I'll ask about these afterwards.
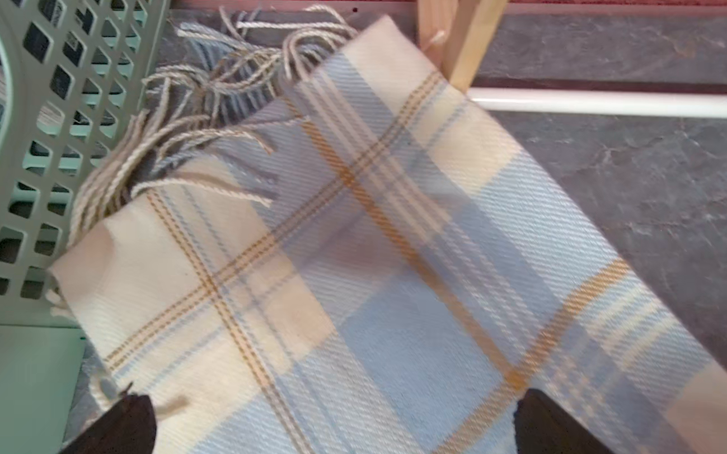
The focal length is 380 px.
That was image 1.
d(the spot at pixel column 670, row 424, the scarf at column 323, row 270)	20.0 centimeters
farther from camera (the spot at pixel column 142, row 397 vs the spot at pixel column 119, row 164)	the spot at pixel column 119, row 164
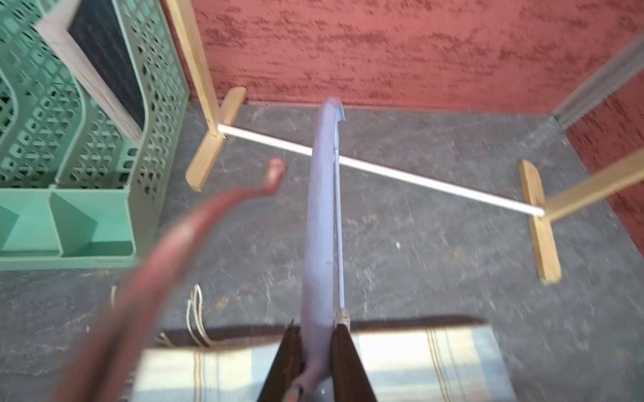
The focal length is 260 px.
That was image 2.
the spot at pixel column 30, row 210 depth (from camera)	31.9 centimeters
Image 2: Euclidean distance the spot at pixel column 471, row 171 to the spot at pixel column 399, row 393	38.4 centimeters
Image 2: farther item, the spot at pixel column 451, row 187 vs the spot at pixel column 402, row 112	the spot at pixel column 402, row 112
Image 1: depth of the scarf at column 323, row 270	22.6 centimeters
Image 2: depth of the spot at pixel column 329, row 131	12.6 centimeters
